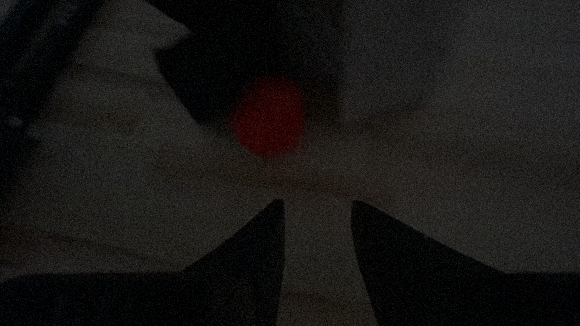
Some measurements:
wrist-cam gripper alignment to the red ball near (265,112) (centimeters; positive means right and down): (-3.0, -2.0)
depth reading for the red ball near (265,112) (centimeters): 20.8
